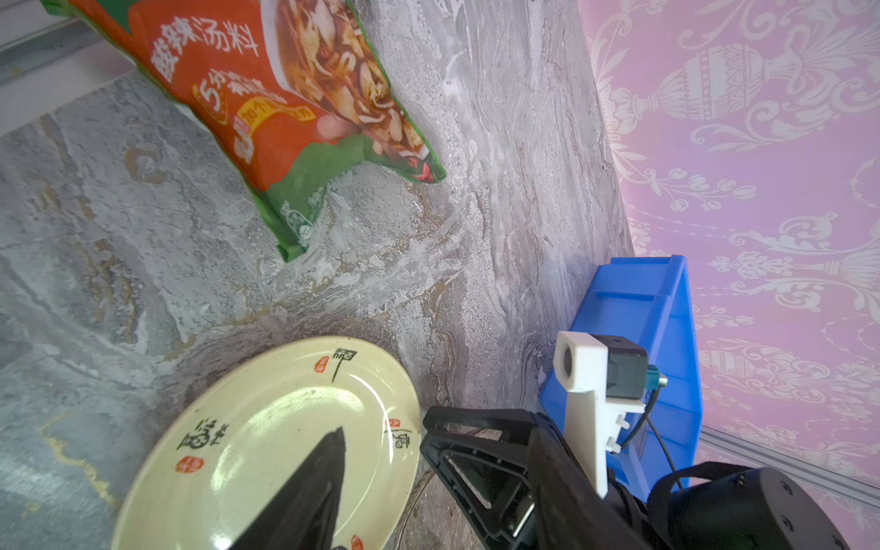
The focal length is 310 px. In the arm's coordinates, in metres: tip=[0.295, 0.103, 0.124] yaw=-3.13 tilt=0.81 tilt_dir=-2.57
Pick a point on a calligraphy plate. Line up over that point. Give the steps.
Calligraphy plate: at (319, 384)
Spot straight below the gripper: (310, 359)
Gap right in the picture ≈ 0.008 m
Gap up in the picture ≈ -0.018 m
Picture right, in the arm's axes = (cos(yaw), sin(yaw)) = (cos(-3.13), sin(-3.13)) = (-1.000, -0.012)
Picture up, in the arm's axes = (-sin(yaw), cos(yaw)) = (0.012, -1.000)
Move = gap right × picture right + gap up × picture up = 0.008 × (-1.000, -0.012) + (-0.018) × (0.012, -1.000) = (-0.008, 0.018) m
New position = tip + move = (0.295, 0.103) + (-0.008, 0.018) = (0.287, 0.121) m
Length of the move = √((-0.008)² + 0.018²) = 0.01970 m
Lined up before moving (within 0.02 m)? 0.01970 < 0.02, so yes
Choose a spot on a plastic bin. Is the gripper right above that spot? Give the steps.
Plastic bin: at (637, 302)
Spot straight below the gripper: (310, 359)
Gap right in the picture ≈ 0.356 m
Gap up in the picture ≈ -0.004 m
Picture right, in the arm's axes = (cos(yaw), sin(yaw)) = (cos(-3.13), sin(-3.13)) = (-1.000, -0.012)
Picture up, in the arm's axes = (-sin(yaw), cos(yaw)) = (0.012, -1.000)
Move = gap right × picture right + gap up × picture up = 0.356 × (-1.000, -0.012) + (-0.004) × (0.012, -1.000) = (-0.356, 0.000) m
New position = tip + move = (0.295, 0.103) + (-0.356, 0.000) = (-0.061, 0.103) m
Length of the move = √((-0.356)² + 0.000²) = 0.356 m
Lined up (within 0.02 m)? 0.356 ≥ 0.02, so no
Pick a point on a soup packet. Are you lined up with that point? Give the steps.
Soup packet: at (273, 71)
Spot straight below the gripper: (310, 359)
Gap right in the picture ≈ -0.022 m
Gap up in the picture ≈ 0.124 m
Picture right, in the arm's axes = (cos(yaw), sin(yaw)) = (cos(-3.13), sin(-3.13)) = (-1.000, -0.012)
Picture up, in the arm's axes = (-sin(yaw), cos(yaw)) = (0.012, -1.000)
Move = gap right × picture right + gap up × picture up = -0.022 × (-1.000, -0.012) + 0.124 × (0.012, -1.000) = (0.023, -0.124) m
New position = tip + move = (0.295, 0.103) + (0.023, -0.124) = (0.318, -0.021) m
Length of the move = √(0.023² + (-0.124)²) = 0.126 m
Lined up (within 0.02 m)? 0.126 ≥ 0.02, so no
